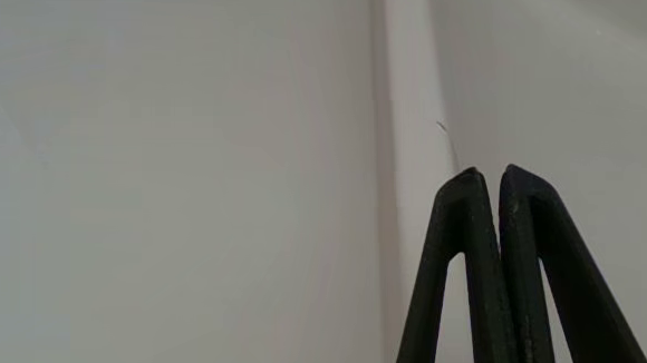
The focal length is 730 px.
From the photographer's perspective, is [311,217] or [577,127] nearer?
[311,217]

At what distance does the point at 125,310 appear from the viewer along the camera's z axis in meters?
0.254

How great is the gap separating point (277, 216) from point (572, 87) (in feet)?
0.618

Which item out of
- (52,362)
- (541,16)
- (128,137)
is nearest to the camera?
(52,362)

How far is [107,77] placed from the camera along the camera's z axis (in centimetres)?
34.1

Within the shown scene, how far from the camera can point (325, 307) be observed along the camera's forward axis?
0.245m

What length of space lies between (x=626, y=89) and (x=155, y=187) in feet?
0.820

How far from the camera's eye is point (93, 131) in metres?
0.317

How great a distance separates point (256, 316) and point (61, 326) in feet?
0.211

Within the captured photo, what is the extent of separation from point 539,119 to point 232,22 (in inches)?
6.19

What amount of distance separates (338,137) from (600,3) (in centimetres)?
18.5

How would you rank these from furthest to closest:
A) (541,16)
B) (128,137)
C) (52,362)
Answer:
(541,16)
(128,137)
(52,362)

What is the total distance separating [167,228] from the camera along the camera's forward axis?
10.89 inches

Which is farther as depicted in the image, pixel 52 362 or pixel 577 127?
pixel 577 127

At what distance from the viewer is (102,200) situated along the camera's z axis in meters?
0.290

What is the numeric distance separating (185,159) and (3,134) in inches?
3.14

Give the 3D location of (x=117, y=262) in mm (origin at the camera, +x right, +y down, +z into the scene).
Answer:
(-72, 29, 269)

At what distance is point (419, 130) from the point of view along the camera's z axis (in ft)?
0.656

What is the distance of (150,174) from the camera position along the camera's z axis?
0.297m

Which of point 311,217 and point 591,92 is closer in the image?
point 311,217

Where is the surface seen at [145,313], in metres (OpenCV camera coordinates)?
(-0.059, 0.045, 0.252)

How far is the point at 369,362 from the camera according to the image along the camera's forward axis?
0.756 ft

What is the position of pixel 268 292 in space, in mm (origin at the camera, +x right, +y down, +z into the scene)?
(-18, 39, 252)
